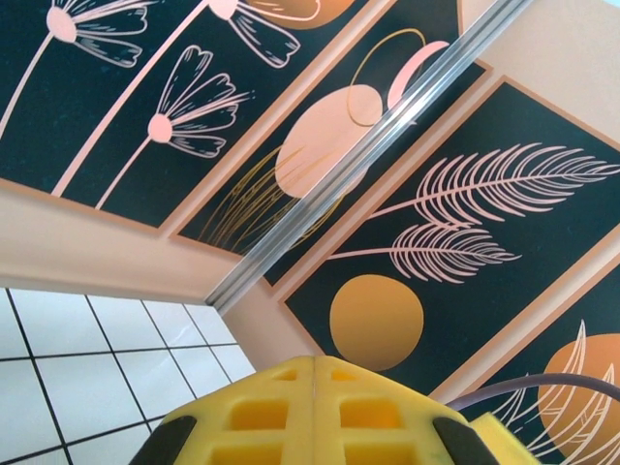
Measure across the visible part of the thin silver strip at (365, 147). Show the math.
True size ~ 4.9 cm
Edges: (359, 141), (376, 158)
Size in the image = sqrt((376 - 359)**2 + (158 - 141)**2) = 24 px
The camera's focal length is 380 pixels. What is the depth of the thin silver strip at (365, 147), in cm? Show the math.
Depth = focal length * true size / size in the image = 380 * 4.9 / 24 = 77.6 cm
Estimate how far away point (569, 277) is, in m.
0.612
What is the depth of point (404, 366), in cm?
68.1
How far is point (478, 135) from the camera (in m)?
0.716
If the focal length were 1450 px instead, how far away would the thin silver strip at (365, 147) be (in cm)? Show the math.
Depth = focal length * true size / size in the image = 1450 * 4.9 / 24 = 296.0 cm
